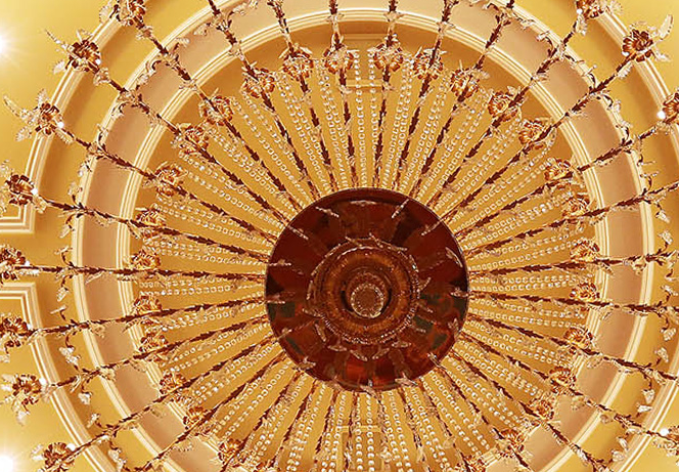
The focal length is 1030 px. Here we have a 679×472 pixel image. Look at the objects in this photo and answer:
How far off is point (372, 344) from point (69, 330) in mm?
1413

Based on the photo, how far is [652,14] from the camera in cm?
639

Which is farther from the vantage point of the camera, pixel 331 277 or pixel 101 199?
pixel 101 199

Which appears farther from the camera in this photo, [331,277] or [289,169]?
[289,169]

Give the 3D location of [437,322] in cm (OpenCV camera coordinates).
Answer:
(49, 43, 508)

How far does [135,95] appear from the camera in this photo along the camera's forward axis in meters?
4.67

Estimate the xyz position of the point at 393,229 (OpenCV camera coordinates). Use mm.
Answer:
(266, -30, 5066)

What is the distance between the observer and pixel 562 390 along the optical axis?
16.0 ft

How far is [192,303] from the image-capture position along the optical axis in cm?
678

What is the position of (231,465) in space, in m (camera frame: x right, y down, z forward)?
(-0.51, 1.08, 4.85)

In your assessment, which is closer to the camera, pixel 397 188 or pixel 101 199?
pixel 397 188

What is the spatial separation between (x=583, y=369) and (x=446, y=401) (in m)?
1.03

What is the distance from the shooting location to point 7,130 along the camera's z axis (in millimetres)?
6541

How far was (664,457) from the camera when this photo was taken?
679 cm

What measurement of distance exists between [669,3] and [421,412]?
296 cm

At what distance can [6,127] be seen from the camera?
6534mm

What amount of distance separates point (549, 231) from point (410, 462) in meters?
1.70

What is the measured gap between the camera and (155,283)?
639 cm

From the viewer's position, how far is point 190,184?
20.6ft

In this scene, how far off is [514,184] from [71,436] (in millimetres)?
3371

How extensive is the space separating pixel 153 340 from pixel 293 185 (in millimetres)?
1647
